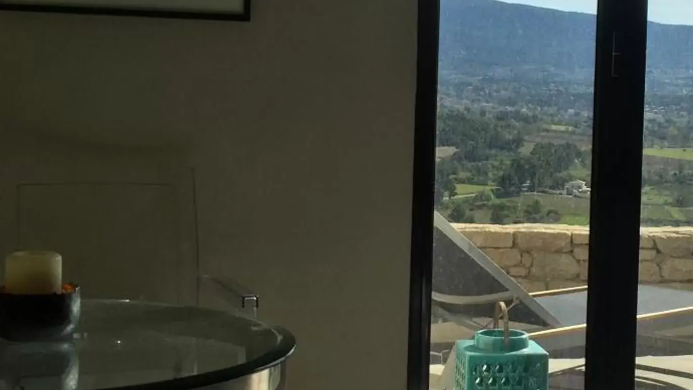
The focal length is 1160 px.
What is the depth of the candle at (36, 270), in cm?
186.0
